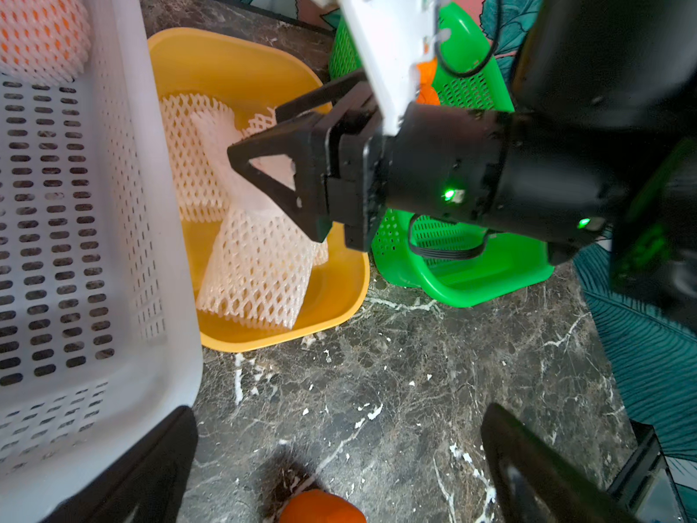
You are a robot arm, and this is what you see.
20 centimetres — is the spot at (x=423, y=476) closer than that to the camera?
no
Is the spot at (x=212, y=290) located more distant from the camera compared to the spot at (x=634, y=259)?
yes
Report the point-to-point distance between the spot at (x=212, y=290) and the spot at (x=575, y=305).
around 65.4 centimetres
Which sits in front relative to the camera, the spot at (x=492, y=468) or the spot at (x=425, y=405)?
the spot at (x=492, y=468)
Of the spot at (x=36, y=61) and the spot at (x=575, y=305), which has the smaller depth?
the spot at (x=36, y=61)
